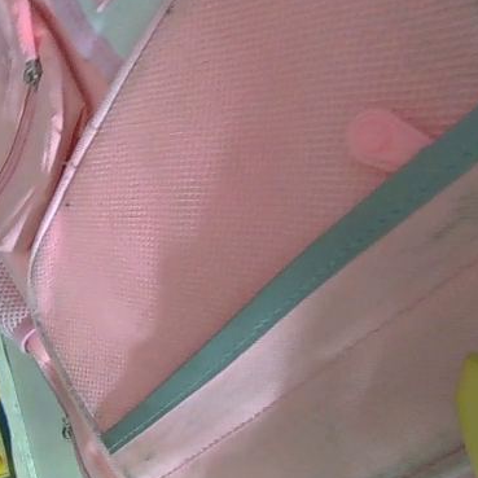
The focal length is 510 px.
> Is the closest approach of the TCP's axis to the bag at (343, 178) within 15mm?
no
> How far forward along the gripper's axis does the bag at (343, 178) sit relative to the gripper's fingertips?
about 49mm
